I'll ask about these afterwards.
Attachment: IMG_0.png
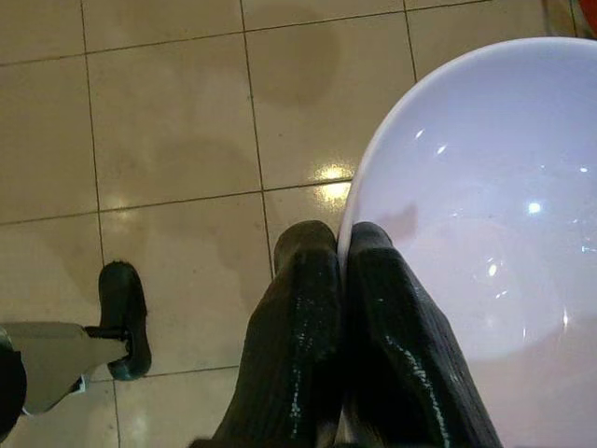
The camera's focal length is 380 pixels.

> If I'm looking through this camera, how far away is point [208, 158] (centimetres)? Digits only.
70.1
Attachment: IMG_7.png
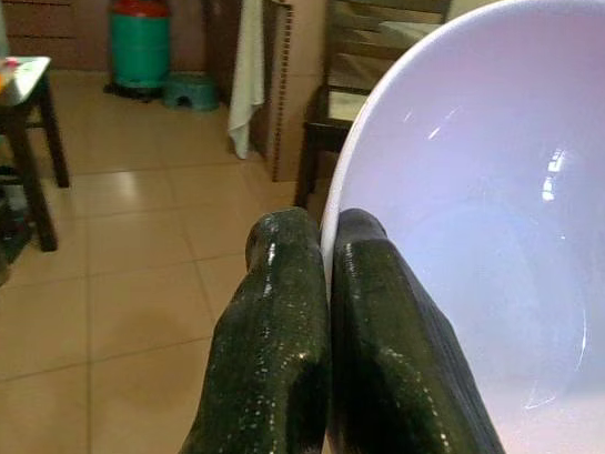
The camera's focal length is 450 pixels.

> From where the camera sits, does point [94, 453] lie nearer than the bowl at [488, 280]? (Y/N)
N
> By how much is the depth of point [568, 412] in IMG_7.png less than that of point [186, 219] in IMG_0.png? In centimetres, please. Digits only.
56.1
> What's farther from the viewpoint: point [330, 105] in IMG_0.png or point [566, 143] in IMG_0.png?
point [330, 105] in IMG_0.png
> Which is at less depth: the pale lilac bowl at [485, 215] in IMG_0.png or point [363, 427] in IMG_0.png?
point [363, 427] in IMG_0.png
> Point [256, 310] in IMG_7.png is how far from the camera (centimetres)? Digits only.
6.3
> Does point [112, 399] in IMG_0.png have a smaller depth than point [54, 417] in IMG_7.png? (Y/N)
Y
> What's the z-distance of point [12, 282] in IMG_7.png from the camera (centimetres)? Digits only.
110.2
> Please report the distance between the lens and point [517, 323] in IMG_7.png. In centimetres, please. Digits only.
13.2
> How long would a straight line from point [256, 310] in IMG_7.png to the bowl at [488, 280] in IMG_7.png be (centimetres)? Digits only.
8.9
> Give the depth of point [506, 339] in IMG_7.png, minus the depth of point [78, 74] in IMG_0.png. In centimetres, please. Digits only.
-57.9
